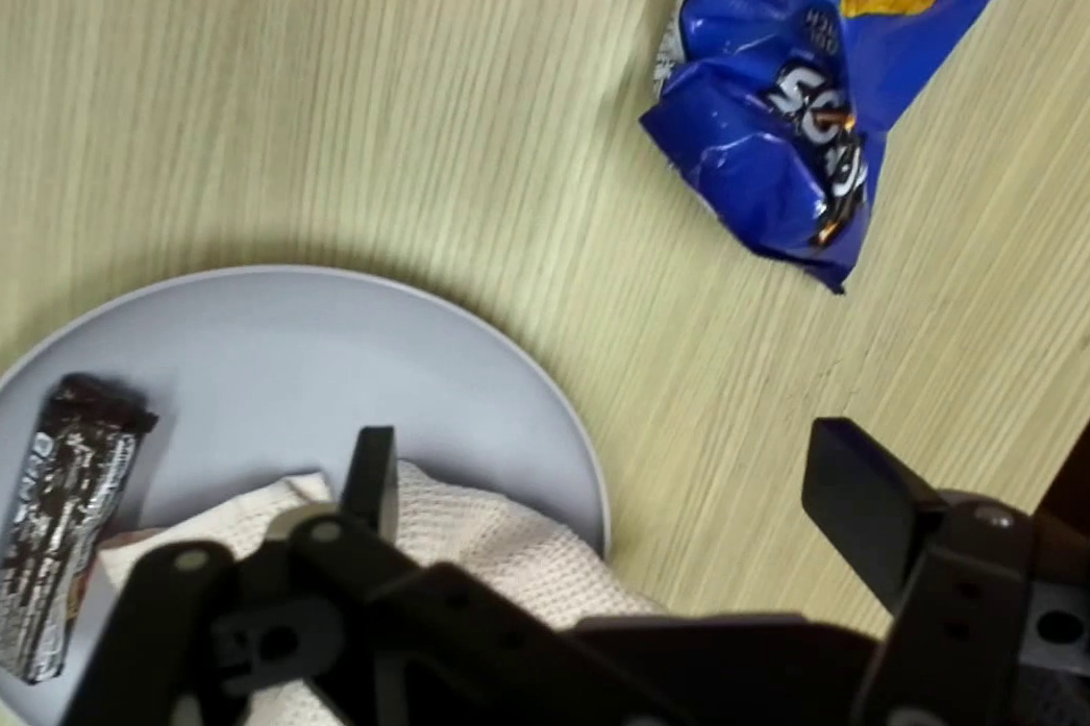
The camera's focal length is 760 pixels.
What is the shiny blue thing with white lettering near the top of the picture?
It is a crumpled blue snack packet.
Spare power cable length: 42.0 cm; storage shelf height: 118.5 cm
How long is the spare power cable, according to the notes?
The spare power cable is 42.0 cm long.
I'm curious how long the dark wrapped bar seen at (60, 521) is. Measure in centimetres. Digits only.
11.7
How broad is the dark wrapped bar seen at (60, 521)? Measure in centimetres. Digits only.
3.2
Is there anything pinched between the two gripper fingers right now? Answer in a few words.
No, nothing between them
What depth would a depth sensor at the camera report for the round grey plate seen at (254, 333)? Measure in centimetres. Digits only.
28.0
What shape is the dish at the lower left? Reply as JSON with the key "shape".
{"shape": "round"}
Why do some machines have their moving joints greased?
Grease reduces friction and wear between the moving parts.
